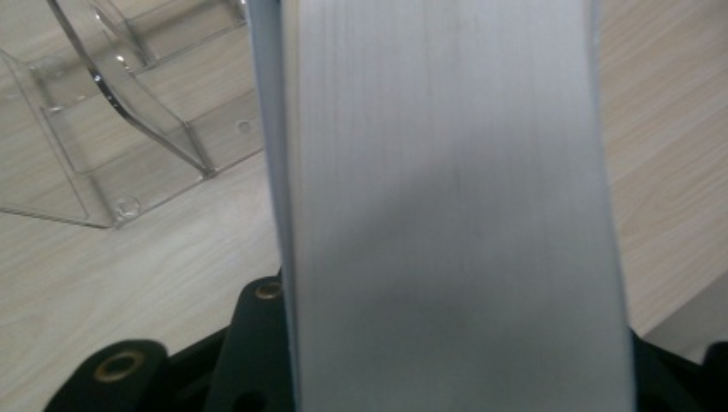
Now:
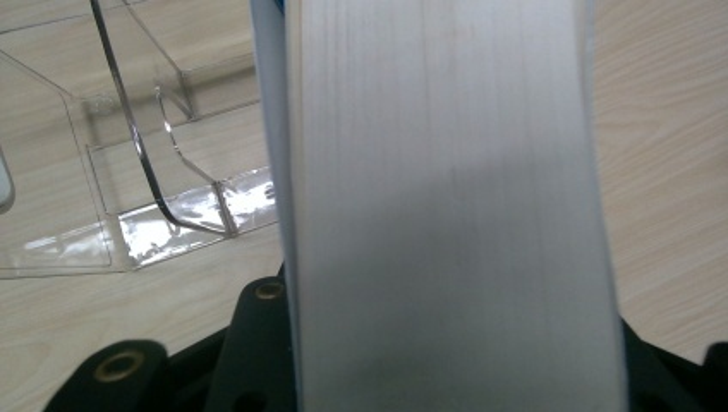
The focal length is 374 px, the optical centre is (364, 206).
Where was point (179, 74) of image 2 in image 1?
[127, 23]
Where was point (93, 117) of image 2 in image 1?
[44, 82]
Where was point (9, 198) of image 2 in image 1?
out of view
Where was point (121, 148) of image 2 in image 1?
[80, 108]
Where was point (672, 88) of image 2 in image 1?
out of view
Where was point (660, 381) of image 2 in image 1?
on the gripper
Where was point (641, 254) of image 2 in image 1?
[636, 123]
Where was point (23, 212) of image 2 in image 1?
out of view
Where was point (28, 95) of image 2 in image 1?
out of view
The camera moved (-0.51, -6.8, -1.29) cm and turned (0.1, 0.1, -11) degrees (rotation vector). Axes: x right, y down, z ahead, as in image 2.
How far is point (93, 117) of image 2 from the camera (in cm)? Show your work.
In image 1: (44, 82)
Lens distortion: small
Corrected for the turn = (44, 82) rotated by (-0.1, -0.1, 11) degrees = (73, 24)
Parallax in y = 24 - 117 = -93 px
Pixels from centre = 24 - 206 = -182 px
Depth = (focal length * move down - pixels from centre * move ahead) / parallax = (374 * (-6.8) - (-182) * (-1.29)) / (-93) = (-2543.2 - 234.78) / (-93) = -2777.98 / (-93) = 29.9 cm
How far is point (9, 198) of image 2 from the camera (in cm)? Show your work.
In image 1: out of view, so can't triangulate
Depth by eye ≈ 18.6 cm
